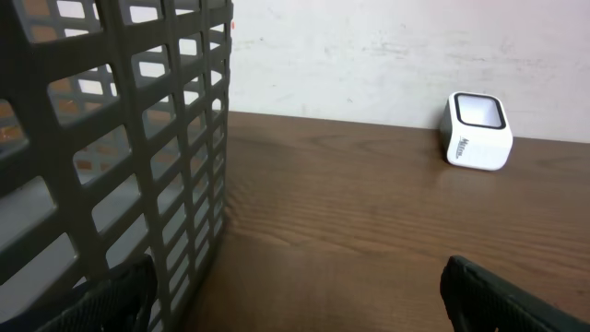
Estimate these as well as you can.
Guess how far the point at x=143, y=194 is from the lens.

142 mm

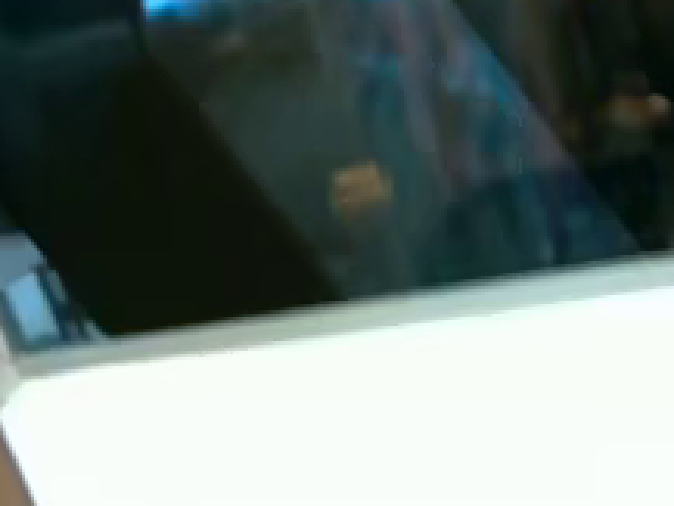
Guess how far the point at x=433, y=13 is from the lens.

623 mm

